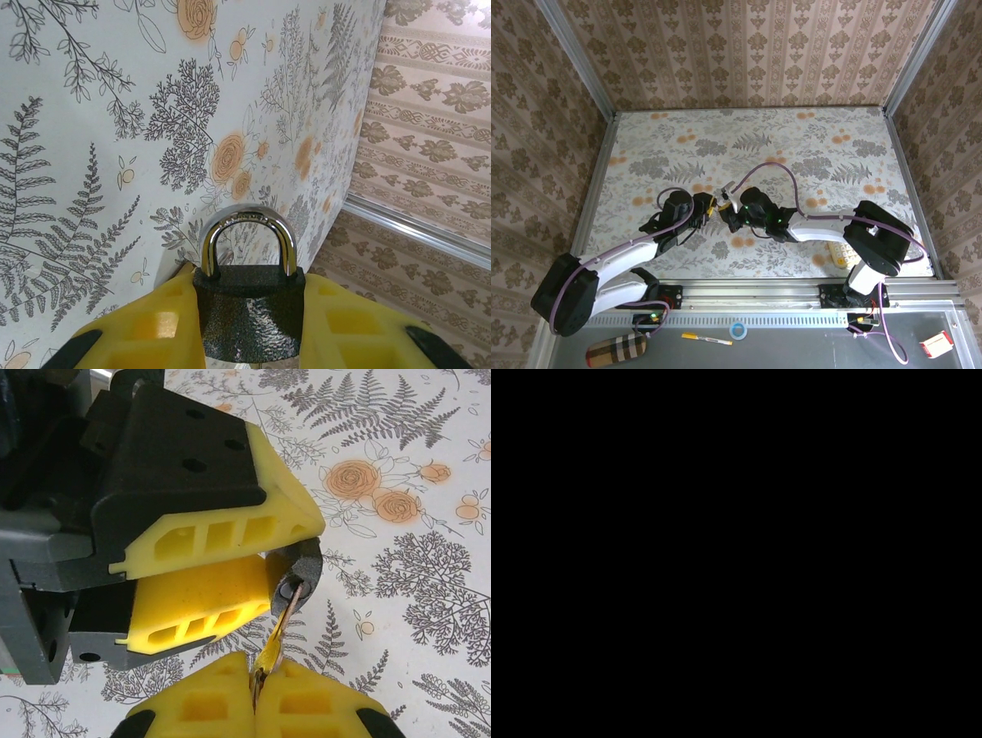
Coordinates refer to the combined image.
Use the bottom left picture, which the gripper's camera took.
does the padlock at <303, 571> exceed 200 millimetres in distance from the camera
nope
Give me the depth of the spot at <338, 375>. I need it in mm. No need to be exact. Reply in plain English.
The camera's distance to the spot at <338, 375> comes out to 314 millimetres.
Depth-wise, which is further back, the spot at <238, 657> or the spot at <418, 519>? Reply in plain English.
Of the spot at <238, 657> and the spot at <418, 519>, the camera is farther from the spot at <418, 519>.
